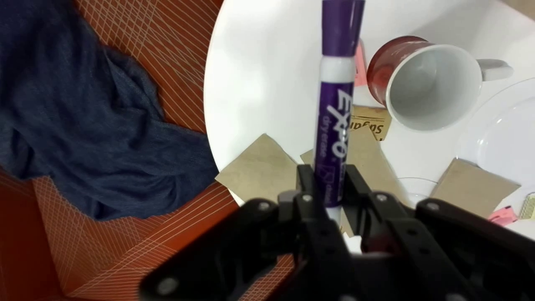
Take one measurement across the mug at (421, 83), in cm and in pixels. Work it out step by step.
Real size ≈ 12.4 cm
Opposite edges: (369, 67), (476, 101)
Size in pixels = √((476 - 369)² + (101 - 67)²) = 112 px
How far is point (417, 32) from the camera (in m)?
0.37
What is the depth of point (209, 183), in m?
0.75
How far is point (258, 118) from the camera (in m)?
0.43
